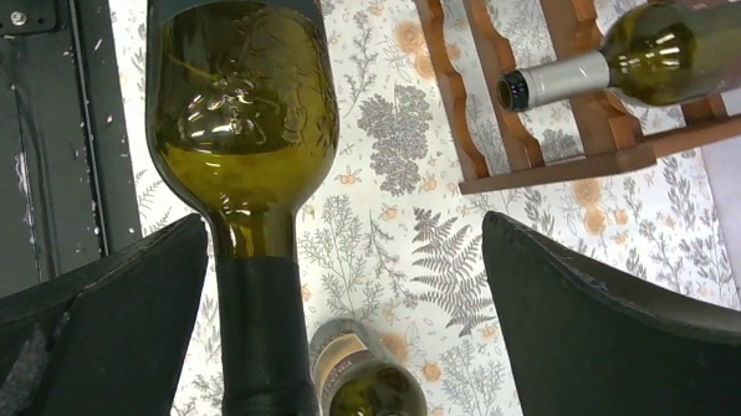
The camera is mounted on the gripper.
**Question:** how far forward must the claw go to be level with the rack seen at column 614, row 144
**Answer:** roughly 13.6 cm

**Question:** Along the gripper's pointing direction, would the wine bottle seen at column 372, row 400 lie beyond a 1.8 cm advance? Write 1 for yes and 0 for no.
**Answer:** 0

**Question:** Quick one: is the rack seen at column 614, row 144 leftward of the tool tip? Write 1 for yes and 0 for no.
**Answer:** 0

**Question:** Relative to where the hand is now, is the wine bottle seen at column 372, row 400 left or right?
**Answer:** right

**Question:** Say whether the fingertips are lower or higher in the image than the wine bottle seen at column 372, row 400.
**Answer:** higher

